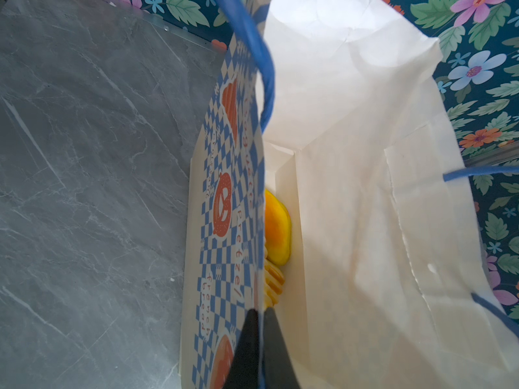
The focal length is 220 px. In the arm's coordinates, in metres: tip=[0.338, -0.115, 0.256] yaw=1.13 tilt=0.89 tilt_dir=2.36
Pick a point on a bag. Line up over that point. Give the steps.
Bag: at (378, 116)
Spot straight below the gripper: (195, 295)
Error right in the picture ≈ 0.111 m
Error up in the picture ≈ 0.141 m
Picture right, in the arm's axes = (cos(yaw), sin(yaw)) = (cos(1.13), sin(1.13)) = (0.427, 0.904)
Picture up, in the arm's axes = (-sin(yaw), cos(yaw)) = (-0.904, 0.427)
Move = error right × picture right + error up × picture up = 0.111 × (0.427, 0.904) + 0.141 × (-0.904, 0.427) = (-0.080, 0.161) m
Goal = tip + move = (0.338, -0.115) + (-0.080, 0.161) = (0.258, 0.046) m
Distance to move = √((-0.080)² + 0.161²) = 0.180 m
Lined up already (within 0.02 m)? 0.180 ≥ 0.02, so no
